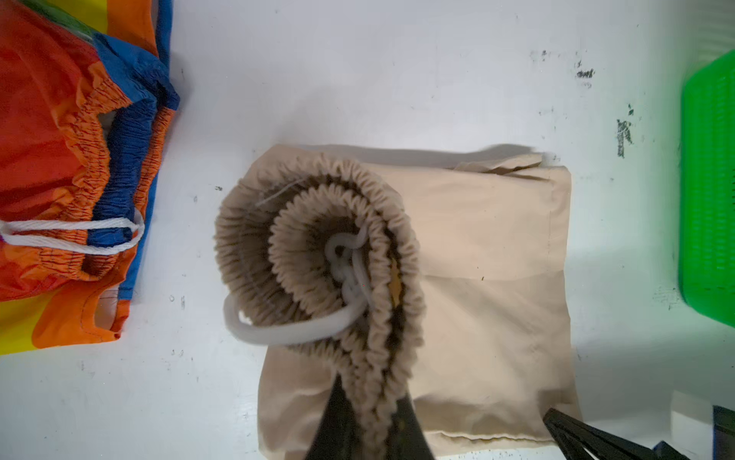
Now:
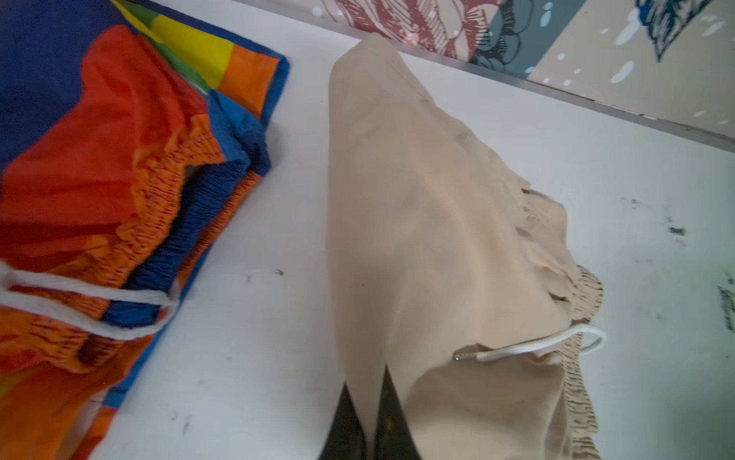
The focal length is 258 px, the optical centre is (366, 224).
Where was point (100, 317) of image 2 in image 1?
[86, 243]
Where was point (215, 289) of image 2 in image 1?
[172, 212]
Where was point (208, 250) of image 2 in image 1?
[155, 184]
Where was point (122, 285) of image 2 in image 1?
[91, 218]
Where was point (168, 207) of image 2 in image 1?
[100, 153]
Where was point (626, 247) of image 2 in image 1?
[532, 101]
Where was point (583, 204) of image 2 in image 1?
[491, 67]
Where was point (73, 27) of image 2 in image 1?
out of view
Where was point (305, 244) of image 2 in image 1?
[234, 162]
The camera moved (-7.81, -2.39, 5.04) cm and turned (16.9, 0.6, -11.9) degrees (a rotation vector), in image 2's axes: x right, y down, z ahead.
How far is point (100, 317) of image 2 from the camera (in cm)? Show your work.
Same point in image 1: (86, 243)
Lens distortion: small
Without the rotation = (86, 243) rotated by (-16.9, -0.6, 11.9) degrees = (65, 260)
Disparity in y = 260 - 317 = -57 px
Pixels from centre = 260 - 224 = 36 px
Depth = (focal length × move down - pixels from centre × move ahead) / disparity = (258 × (-2.39) - 36 × 5.04) / (-57) = (-616.62 - 181.44) / (-57) = -798.06 / (-57) = 14.0 cm
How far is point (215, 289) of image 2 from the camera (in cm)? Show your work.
Same point in image 1: (172, 212)
Lens distortion: small
Without the rotation = (172, 212) rotated by (-16.9, -0.6, 11.9) degrees = (165, 248)
Disparity in x = 165 - 215 = -50 px
Pixels from centre = 165 - 366 = -201 px
Depth = (focal length × move right - pixels from centre × move ahead) / disparity = (258 × (-7.81) - (-201) × 5.04) / (-50) = (-2014.98 - (-1013.04)) / (-50) = -1001.94 / (-50) = 20.0 cm
